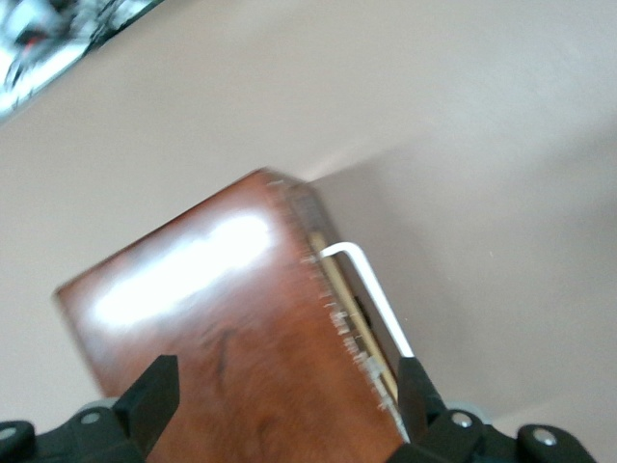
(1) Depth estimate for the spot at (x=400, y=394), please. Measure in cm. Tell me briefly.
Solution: Relative to the camera, the spot at (x=400, y=394) sits at a depth of 14.6 cm.
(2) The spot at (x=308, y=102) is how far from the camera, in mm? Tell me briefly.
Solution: The distance from the camera to the spot at (x=308, y=102) is 524 mm.
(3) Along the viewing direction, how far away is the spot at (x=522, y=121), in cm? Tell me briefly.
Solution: The spot at (x=522, y=121) lies at roughly 47.0 cm from the camera.
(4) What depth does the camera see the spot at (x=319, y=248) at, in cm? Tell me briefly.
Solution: The spot at (x=319, y=248) is at a depth of 36.2 cm.
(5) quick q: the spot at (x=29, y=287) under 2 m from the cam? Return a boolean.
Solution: true
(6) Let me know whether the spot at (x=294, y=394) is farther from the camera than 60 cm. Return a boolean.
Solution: false
